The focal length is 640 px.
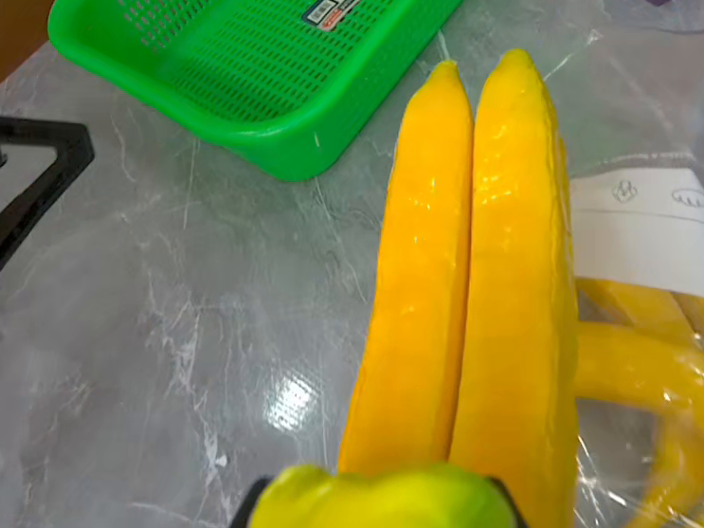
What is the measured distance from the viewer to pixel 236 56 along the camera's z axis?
540 millimetres

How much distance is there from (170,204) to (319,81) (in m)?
0.15

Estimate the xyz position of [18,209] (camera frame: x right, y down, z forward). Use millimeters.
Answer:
(-122, -20, 240)

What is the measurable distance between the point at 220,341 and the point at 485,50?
0.28 metres

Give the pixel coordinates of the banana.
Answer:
[475,282]

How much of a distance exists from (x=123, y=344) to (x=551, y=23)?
0.39 metres

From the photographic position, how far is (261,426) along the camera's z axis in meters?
0.40

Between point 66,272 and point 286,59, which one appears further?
point 286,59

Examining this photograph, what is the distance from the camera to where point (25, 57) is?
0.65 metres

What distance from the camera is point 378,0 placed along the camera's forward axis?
1.759ft

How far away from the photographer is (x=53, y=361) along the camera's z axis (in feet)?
1.46

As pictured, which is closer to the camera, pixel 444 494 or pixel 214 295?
pixel 444 494

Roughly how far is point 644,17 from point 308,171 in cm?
28.7

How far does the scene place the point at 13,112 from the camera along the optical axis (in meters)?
0.57

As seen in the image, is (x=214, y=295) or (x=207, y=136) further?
(x=214, y=295)

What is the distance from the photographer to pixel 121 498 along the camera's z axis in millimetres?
395

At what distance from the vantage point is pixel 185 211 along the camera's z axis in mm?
480

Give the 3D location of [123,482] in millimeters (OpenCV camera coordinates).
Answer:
(-130, 113, 398)
